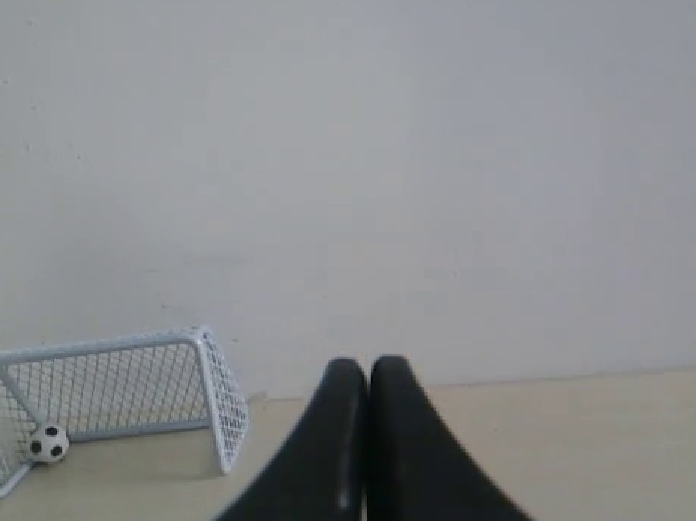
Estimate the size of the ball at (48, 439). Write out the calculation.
True size ≈ 3.5 cm
Opposite edges: (48, 424), (48, 463)
Apparent size = 463 - 424 = 39 px
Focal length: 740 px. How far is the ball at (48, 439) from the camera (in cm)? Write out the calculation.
Depth = focal length · true size / apparent size = 740 · 3.5 / 39 = 66.4 cm
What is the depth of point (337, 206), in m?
0.672
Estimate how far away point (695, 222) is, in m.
0.644
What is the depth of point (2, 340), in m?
0.747
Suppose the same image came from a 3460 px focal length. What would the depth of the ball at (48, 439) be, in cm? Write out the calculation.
Depth = focal length · true size / apparent size = 3460 · 3.5 / 39 = 310.5 cm
